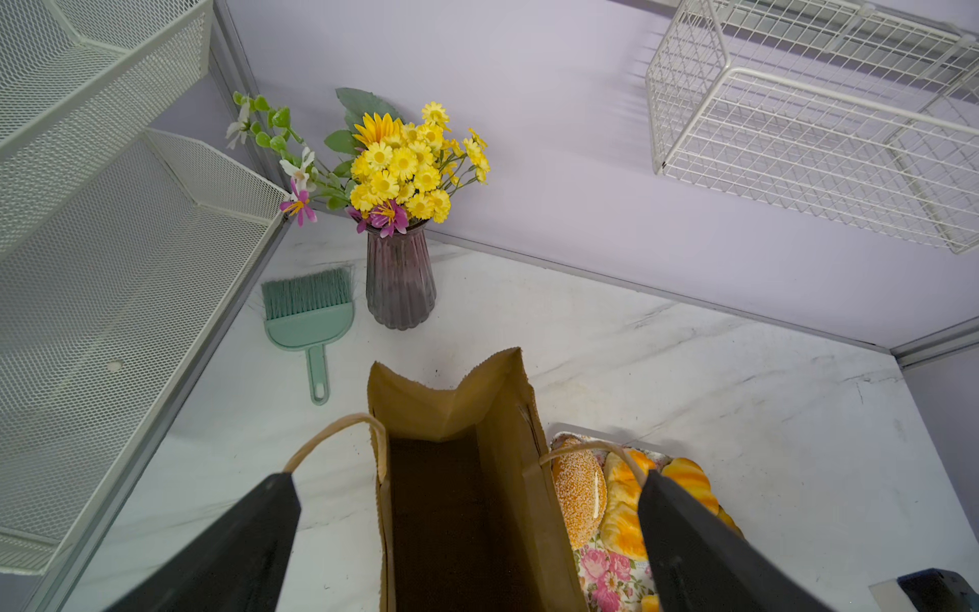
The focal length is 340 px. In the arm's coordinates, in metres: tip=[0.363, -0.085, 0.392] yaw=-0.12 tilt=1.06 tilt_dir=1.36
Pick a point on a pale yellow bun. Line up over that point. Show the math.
Pale yellow bun: at (579, 481)
Going straight down, the gripper lands at: (431, 534)
Offset right in the image ≈ 0.169 m
Offset up in the image ≈ 0.049 m
Image right, in the arm's axes = (cos(yaw), sin(yaw)) = (cos(-0.12), sin(-0.12)) = (0.993, -0.120)
Image up, in the arm's axes = (-sin(yaw), cos(yaw)) = (0.120, 0.993)
Move = offset right · image right + offset up · image up = 0.169 · (0.993, -0.120) + 0.049 · (0.120, 0.993) = (0.174, 0.028) m
Target = tip + move = (0.363, -0.085) + (0.174, 0.028) = (0.537, -0.057) m
Distance to move = √(0.174² + 0.028²) = 0.176 m
Lined up already (within 0.02 m)? 0.176 ≥ 0.02, so no
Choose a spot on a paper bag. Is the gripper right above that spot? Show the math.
Paper bag: at (474, 536)
Going straight down, the gripper lands at: (431, 534)
Offset right in the image ≈ 0.050 m
Offset up in the image ≈ -0.003 m
Image right, in the arm's axes = (cos(yaw), sin(yaw)) = (cos(-0.12), sin(-0.12)) = (0.993, -0.120)
Image up, in the arm's axes = (-sin(yaw), cos(yaw)) = (0.120, 0.993)
Move = offset right · image right + offset up · image up = 0.050 · (0.993, -0.120) + (-0.003) · (0.120, 0.993) = (0.049, -0.009) m
Target = tip + move = (0.363, -0.085) + (0.049, -0.009) = (0.412, -0.094) m
Distance to move = √(0.049² + (-0.009)²) = 0.050 m
Lined up (within 0.02 m)? 0.050 ≥ 0.02, so no
